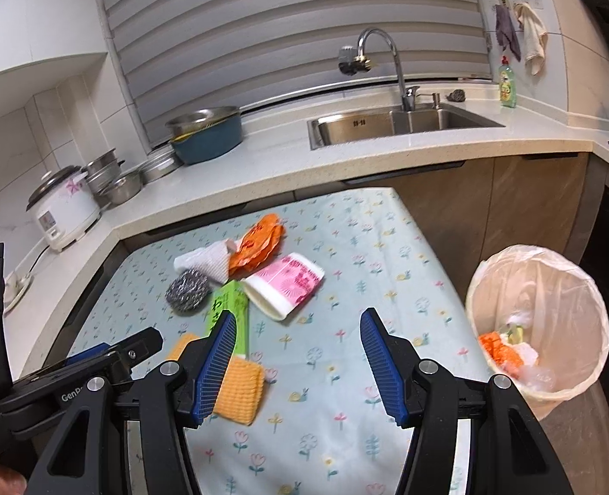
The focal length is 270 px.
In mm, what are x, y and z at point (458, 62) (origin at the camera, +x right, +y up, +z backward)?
(691, 826, -827)

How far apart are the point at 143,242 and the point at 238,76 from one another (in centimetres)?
75.1

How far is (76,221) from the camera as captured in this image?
2.010ft

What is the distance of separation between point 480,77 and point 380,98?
0.56m

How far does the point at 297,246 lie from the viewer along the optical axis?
43.4 centimetres

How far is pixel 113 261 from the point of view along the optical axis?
1.885ft

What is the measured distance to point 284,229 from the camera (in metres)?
0.46

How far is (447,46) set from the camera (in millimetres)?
787

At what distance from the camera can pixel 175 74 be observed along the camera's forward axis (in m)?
0.86

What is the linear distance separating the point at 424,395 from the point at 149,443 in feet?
0.25

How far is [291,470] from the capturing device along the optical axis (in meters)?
0.17

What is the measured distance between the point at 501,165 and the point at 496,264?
36.5 cm

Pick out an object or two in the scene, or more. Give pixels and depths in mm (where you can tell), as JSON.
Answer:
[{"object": "sponge cloth", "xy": [238, 384], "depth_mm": 224}, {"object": "sink", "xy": [399, 124], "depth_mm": 888}, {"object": "lined bin", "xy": [540, 318]}]

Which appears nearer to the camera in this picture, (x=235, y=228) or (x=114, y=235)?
(x=235, y=228)

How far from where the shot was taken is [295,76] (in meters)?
0.91

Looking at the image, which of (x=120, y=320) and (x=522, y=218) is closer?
(x=120, y=320)

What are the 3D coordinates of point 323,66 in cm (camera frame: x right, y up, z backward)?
(8.1, 71.8, -88.7)

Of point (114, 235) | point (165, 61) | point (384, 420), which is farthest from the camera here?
point (165, 61)
